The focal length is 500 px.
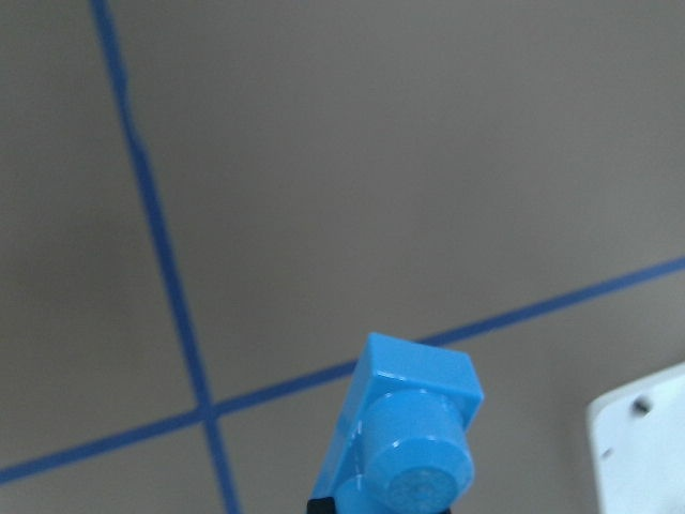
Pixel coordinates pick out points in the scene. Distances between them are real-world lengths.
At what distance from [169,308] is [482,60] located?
0.280 meters

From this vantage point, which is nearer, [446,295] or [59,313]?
[59,313]

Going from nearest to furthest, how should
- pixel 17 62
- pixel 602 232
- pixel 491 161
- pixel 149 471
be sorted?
pixel 17 62
pixel 149 471
pixel 491 161
pixel 602 232

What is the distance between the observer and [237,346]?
34.3cm

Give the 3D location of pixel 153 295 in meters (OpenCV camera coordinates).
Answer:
(-0.124, 0.023, 0.327)

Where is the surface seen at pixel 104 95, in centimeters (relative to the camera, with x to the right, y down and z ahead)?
(-14.8, -10.2, 30.9)

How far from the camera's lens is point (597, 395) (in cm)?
40.9

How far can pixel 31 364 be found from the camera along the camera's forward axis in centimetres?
31.6

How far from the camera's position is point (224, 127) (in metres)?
0.327

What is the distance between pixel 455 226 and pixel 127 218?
8.93 inches

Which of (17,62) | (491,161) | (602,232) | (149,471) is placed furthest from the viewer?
(602,232)

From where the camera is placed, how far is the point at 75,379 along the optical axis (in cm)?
32.2

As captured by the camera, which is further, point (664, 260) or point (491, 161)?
point (664, 260)

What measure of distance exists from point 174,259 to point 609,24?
0.368 m

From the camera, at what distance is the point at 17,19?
29.4cm

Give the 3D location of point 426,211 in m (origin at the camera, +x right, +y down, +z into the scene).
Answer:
(0.061, -0.035, 0.363)

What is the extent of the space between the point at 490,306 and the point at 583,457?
0.158 meters

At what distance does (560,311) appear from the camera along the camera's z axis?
396 mm

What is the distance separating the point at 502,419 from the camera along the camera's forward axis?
394mm

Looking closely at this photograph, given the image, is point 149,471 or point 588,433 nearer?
point 149,471

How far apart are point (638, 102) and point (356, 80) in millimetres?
231

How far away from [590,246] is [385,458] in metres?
0.321

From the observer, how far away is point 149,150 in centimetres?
31.8
